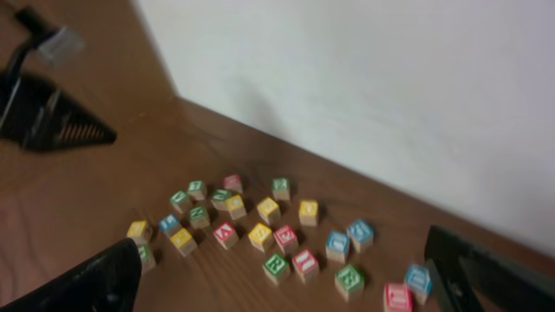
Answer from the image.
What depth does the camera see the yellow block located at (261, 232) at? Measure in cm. 47.7
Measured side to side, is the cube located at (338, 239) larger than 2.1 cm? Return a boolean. True
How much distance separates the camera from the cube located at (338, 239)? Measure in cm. 44.0
